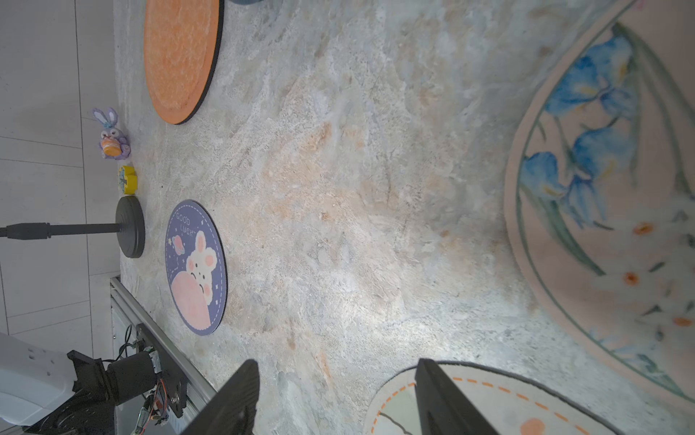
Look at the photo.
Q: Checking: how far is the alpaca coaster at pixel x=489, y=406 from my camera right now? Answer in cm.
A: 14 cm.
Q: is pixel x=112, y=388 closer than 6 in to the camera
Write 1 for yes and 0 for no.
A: 0
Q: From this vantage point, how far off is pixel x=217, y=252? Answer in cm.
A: 31 cm.
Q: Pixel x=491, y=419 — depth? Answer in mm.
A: 142 mm.
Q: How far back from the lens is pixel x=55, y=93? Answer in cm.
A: 49 cm.
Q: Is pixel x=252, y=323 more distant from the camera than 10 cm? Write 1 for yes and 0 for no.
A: 1
